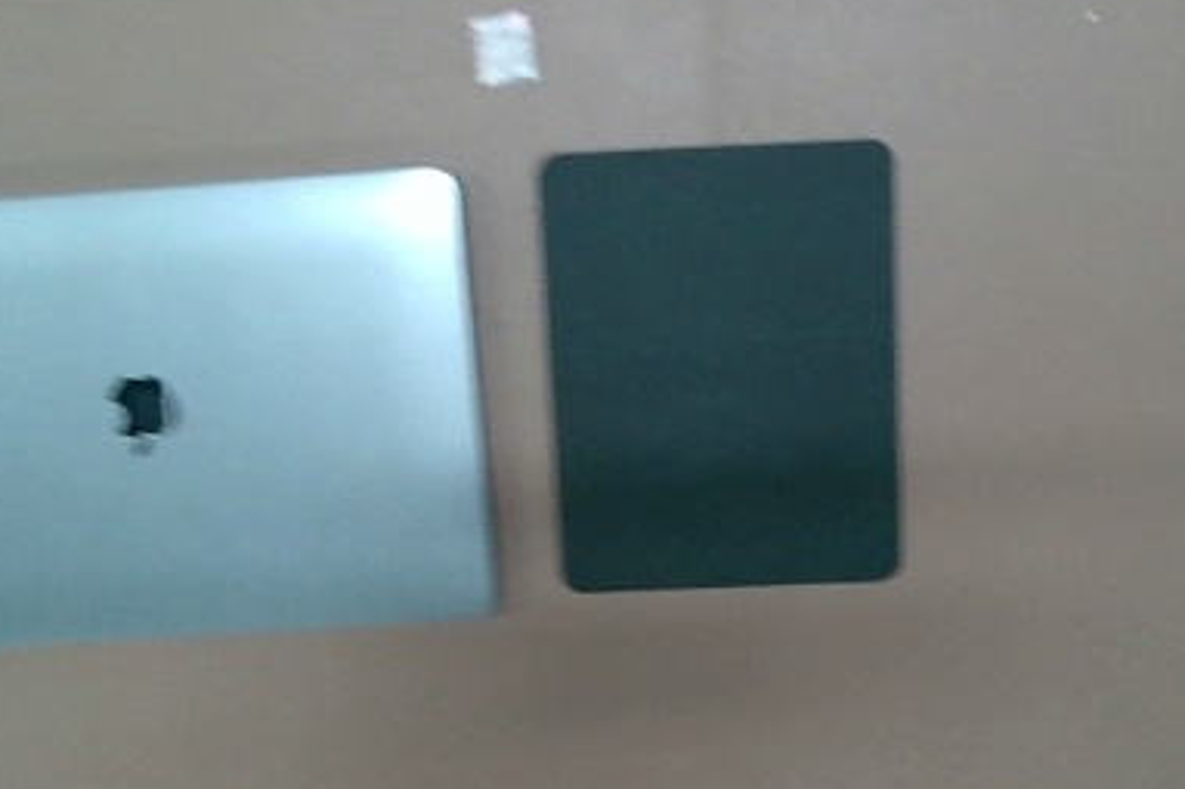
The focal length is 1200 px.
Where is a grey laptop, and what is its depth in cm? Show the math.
Pixel: (146, 413)
Edge pixels: (131, 193), (163, 634)
Apparent span = sqrt((163 - 131)**2 + (634 - 193)**2) = 442 px
Actual span ~ 21.1 cm
Depth = focal length * actual span / apparent span = 1200 * 21.1 / 442 = 57.3 cm
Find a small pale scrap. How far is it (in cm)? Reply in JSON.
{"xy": [502, 35], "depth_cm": 54.1}
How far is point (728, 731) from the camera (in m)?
0.589
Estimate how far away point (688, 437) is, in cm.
56.7
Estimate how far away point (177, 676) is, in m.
0.587
